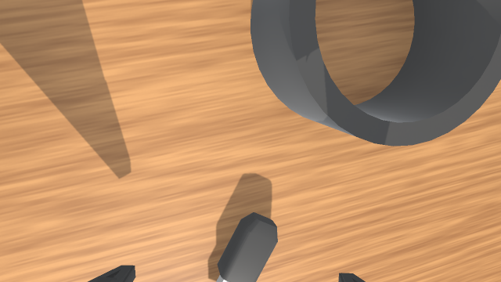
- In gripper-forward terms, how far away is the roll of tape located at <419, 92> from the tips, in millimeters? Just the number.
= 35
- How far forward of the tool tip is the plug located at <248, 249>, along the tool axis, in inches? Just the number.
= 0.9
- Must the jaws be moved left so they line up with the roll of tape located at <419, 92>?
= Nope.
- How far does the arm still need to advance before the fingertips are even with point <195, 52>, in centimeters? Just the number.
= 3.1
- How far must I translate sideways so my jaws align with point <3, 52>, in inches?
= 3.5 left
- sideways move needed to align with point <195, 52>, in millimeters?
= 19 left
